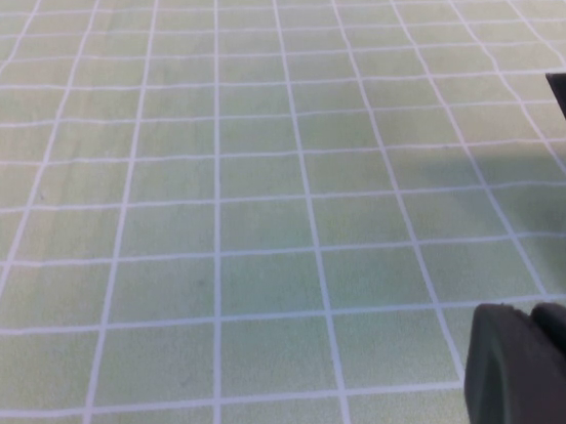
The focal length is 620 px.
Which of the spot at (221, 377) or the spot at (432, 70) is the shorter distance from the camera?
spot at (221, 377)
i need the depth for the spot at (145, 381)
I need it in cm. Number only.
24.3
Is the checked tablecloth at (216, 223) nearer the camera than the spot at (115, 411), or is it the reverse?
spot at (115, 411)
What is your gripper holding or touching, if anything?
Nothing that can be seen
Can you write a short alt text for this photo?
A pale green surface with a grid of white lines, with dark objects partly visible at the right edge.
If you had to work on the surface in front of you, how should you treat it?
Touch it lightly and avoid dragging along it, in case it is a loose cloth that could bunch up or shift.
